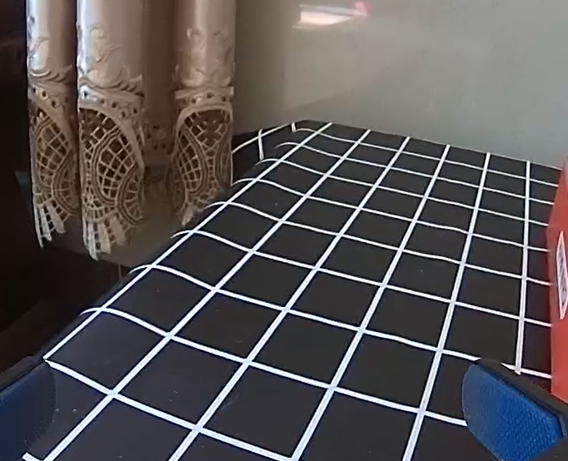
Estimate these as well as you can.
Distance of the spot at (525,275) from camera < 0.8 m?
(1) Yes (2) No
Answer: (1) Yes
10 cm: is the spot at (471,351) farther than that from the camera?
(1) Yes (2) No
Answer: (1) Yes
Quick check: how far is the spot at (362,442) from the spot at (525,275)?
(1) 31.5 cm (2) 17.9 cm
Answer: (2) 17.9 cm
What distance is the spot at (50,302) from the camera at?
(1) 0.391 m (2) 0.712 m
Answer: (2) 0.712 m
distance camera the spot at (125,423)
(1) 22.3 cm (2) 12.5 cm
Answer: (1) 22.3 cm
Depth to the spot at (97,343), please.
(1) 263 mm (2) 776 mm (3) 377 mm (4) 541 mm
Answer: (1) 263 mm
